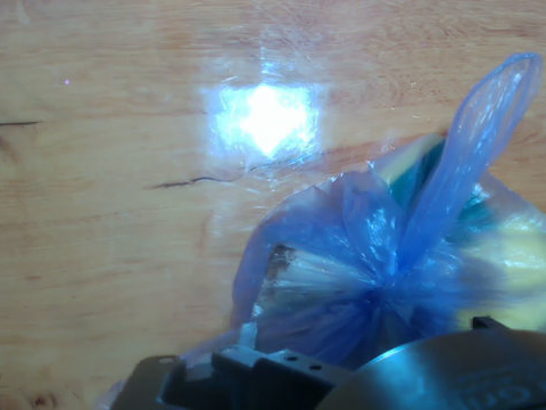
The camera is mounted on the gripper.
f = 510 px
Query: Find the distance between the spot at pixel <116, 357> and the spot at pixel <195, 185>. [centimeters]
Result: around 15.7 centimeters
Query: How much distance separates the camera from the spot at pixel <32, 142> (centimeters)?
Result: around 42.4 centimeters
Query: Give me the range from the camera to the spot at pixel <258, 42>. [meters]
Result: around 0.423 meters
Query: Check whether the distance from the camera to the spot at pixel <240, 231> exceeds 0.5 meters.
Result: no
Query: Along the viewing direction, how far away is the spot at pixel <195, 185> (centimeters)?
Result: around 42.5 centimeters
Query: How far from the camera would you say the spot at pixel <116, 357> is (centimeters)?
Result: around 42.9 centimeters
